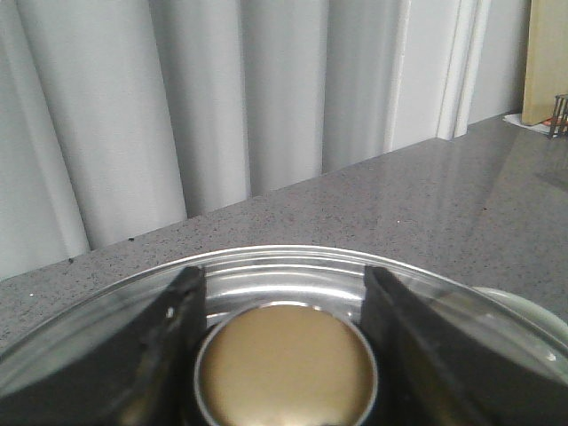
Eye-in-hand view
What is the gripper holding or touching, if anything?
Possibly the round tan knob-like object, but contact isn't clear
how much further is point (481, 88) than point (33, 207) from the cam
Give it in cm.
37.6 centimeters.
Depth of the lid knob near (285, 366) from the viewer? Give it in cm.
8.7 centimeters.
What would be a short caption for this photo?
Close-up of a round tan shape and a curved metallic rim on a grey surface
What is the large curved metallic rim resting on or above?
It is on or just above a speckled grey surface.
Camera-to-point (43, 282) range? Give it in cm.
41.4 centimeters.
